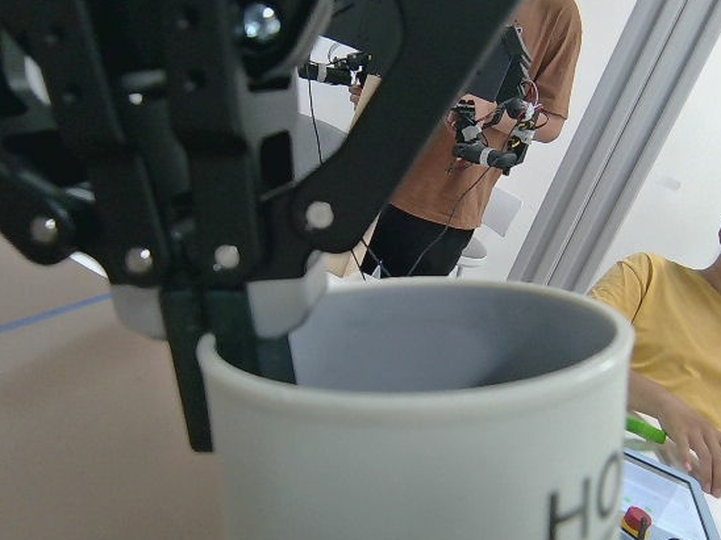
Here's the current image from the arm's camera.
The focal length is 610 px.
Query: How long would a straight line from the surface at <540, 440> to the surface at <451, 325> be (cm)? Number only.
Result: 6.9
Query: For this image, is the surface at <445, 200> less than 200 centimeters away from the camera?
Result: Yes.
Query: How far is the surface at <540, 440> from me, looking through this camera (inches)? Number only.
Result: 3.5
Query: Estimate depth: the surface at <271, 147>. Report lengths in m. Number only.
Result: 0.114
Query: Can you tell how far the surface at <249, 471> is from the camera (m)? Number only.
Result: 0.098
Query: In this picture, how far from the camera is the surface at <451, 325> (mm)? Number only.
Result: 157
